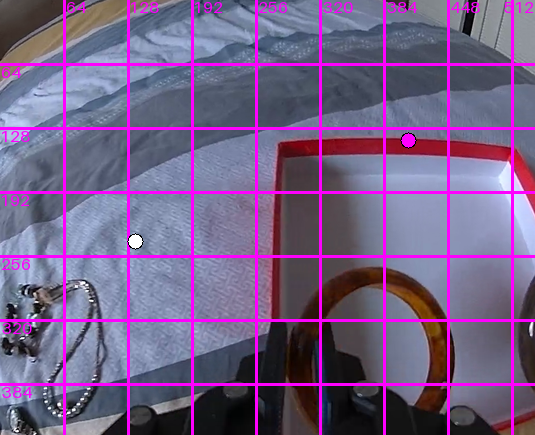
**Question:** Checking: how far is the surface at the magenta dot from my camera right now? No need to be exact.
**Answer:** 22 centimeters

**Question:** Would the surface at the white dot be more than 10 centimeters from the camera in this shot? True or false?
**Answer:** true

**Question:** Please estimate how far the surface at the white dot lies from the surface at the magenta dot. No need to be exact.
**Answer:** 23 centimeters

